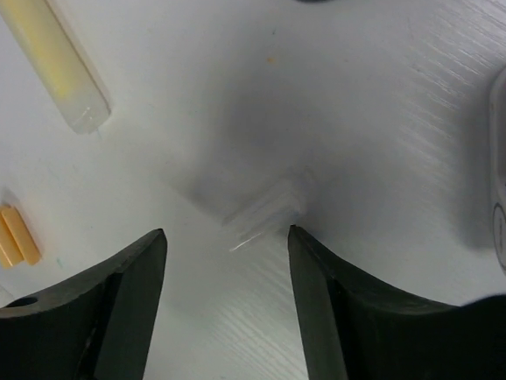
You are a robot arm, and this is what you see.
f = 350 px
Which side of the pale yellow tube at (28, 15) do I put my fingers on to slide it farther from the gripper, left or right, in the camera view? -> Right
Suppose the picture is rotated 180 degrees. Which side of the gripper would the pale yellow tube then be on, right or left? -> Right
